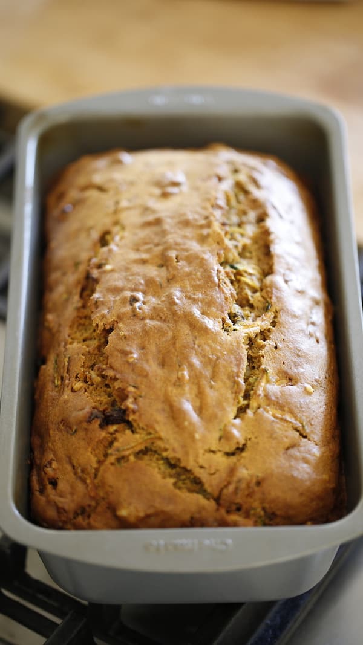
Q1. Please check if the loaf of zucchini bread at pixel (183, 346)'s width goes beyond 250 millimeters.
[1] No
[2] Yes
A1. [1] No

